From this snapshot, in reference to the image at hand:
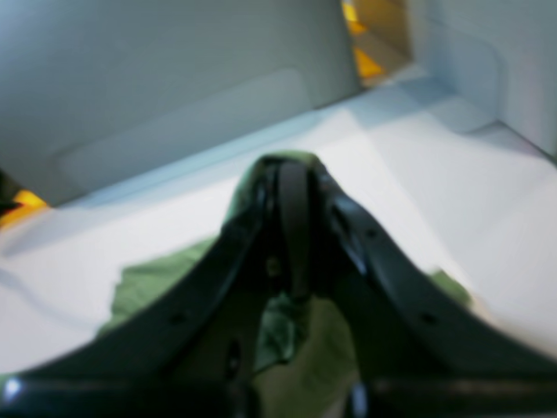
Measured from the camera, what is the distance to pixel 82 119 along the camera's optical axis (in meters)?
0.610

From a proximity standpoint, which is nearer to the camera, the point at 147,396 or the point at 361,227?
the point at 147,396

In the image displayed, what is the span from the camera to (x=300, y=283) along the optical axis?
0.100 metres

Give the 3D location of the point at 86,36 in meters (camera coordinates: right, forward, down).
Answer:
(-0.295, 0.517, -0.266)

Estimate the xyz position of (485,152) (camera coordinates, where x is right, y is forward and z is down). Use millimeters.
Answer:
(277, 399, -76)

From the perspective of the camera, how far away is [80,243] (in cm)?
59.8

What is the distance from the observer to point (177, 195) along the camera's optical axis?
59.0cm

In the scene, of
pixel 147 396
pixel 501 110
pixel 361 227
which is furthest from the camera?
pixel 501 110

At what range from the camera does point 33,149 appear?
64.0cm

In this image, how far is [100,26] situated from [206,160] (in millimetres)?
261

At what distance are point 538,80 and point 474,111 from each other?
4.63 inches

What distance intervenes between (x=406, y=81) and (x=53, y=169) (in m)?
0.714

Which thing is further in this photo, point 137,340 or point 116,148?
point 116,148

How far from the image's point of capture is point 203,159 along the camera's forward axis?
64.7 cm

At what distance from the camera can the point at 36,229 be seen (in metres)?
0.693

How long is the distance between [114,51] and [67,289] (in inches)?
15.12

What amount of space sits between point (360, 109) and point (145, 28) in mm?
374

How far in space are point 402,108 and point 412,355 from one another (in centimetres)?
55.2

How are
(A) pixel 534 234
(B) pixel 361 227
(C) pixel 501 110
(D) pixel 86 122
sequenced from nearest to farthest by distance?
1. (B) pixel 361 227
2. (A) pixel 534 234
3. (C) pixel 501 110
4. (D) pixel 86 122

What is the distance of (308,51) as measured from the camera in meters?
0.562

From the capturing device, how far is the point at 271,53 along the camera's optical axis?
0.558 m

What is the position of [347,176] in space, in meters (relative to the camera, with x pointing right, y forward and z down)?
(0.103, 0.466, -0.048)

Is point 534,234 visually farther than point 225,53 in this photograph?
No
